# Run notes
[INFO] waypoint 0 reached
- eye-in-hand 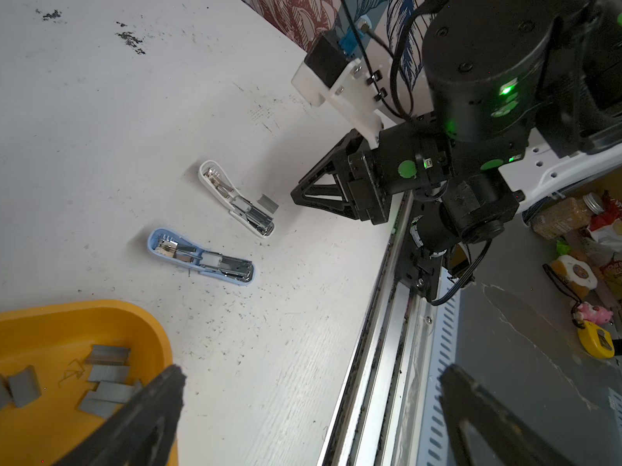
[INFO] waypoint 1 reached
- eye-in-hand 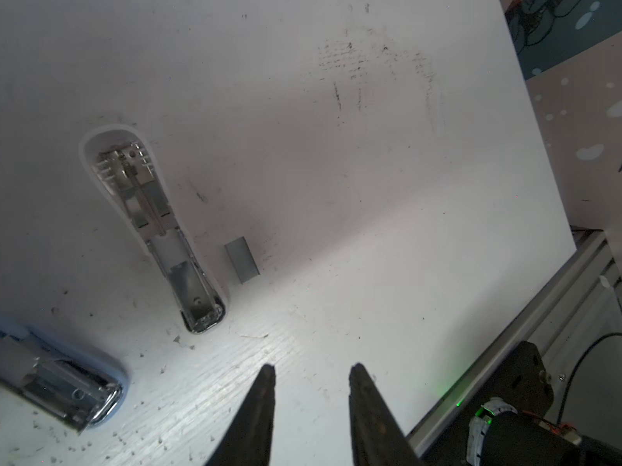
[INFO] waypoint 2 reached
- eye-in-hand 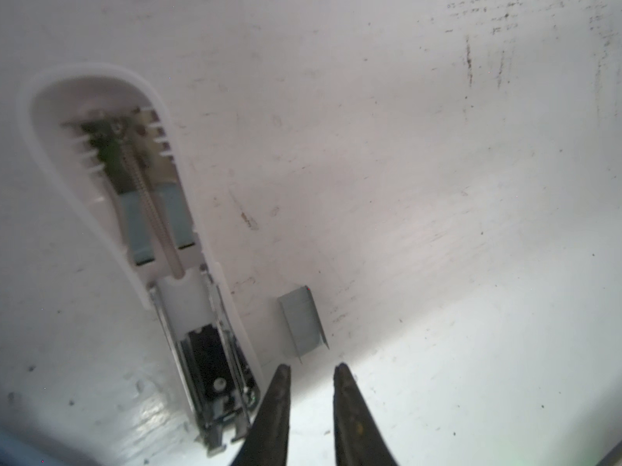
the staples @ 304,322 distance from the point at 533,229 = 0.13 metres
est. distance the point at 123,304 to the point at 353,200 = 0.09 metres
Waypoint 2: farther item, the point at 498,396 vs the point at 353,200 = the point at 498,396
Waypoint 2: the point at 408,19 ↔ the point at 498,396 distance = 0.19 metres
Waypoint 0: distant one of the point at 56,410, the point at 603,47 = the point at 56,410
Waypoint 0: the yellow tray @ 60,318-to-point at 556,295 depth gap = 0.34 metres
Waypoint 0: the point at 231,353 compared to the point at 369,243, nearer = the point at 231,353
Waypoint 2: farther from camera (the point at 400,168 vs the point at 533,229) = the point at 533,229
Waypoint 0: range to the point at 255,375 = 0.27 metres
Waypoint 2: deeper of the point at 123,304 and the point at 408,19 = the point at 408,19
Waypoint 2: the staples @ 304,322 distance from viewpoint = 0.11 metres
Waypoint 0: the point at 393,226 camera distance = 0.44 metres
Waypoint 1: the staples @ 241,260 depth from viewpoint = 0.17 metres
